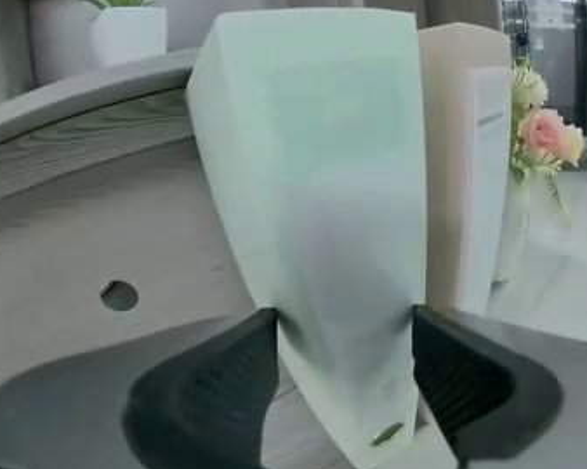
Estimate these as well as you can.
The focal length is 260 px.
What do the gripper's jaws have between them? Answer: A tall, pale green box-like object is between the jaws.
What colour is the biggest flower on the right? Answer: The biggest flower is pink.
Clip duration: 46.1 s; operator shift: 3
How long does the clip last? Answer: 46.1 s
Say the depth of the green file box near (316, 191). I need it in metres. Reply in plain English. Answer: Seen from the camera, the green file box near (316, 191) lies at a depth of 0.062 m.
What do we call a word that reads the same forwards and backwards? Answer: A word like that is called a palindrome.
What is the distance between the camera and the spot at (342, 143) in metres? Reply in plain English. Answer: Along the camera's viewing axis, the spot at (342, 143) is 0.059 m out.
please estimate depth for the spot at (315, 303)
I need it in metres. Reply in plain English. Answer: The photo places the spot at (315, 303) at a depth of 0.077 m.
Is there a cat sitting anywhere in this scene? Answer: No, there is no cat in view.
